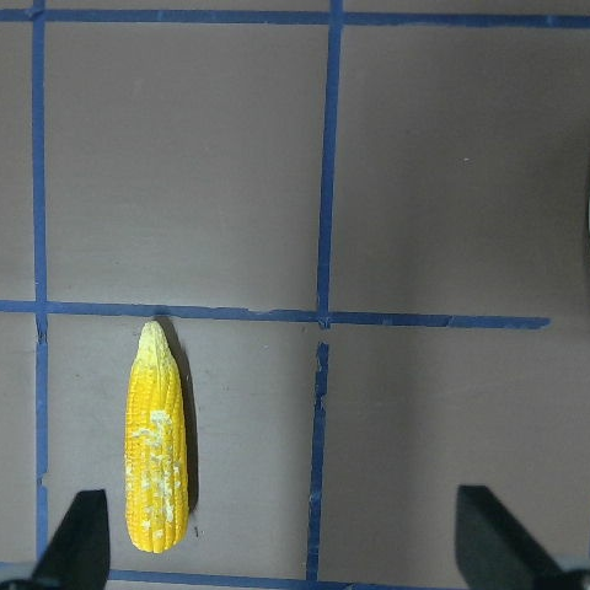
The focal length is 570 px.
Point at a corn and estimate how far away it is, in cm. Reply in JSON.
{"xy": [154, 454], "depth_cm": 45.9}
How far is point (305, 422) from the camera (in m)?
0.486
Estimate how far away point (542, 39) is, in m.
0.442
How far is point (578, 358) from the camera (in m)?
0.468
